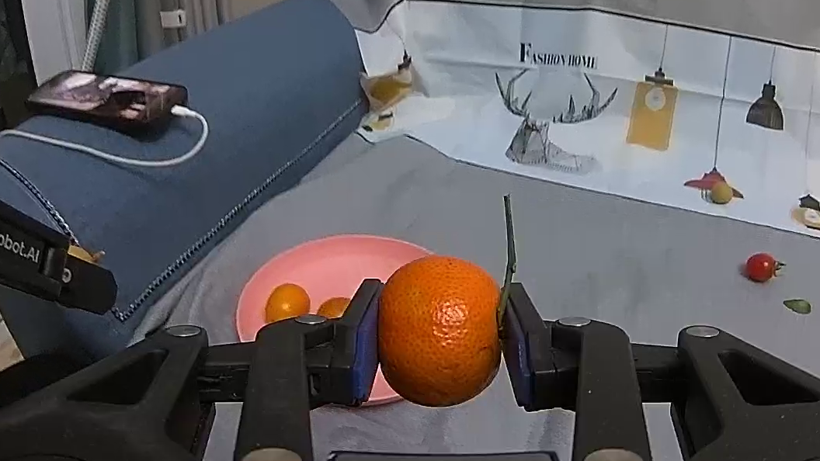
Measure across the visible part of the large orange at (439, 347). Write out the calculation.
Real size ≈ 3.5 cm
Edges: (439, 255), (439, 407)
Size in pixels = 407 - 255 = 152 px
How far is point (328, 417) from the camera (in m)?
0.391
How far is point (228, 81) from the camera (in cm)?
58.9
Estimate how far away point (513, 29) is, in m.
0.836
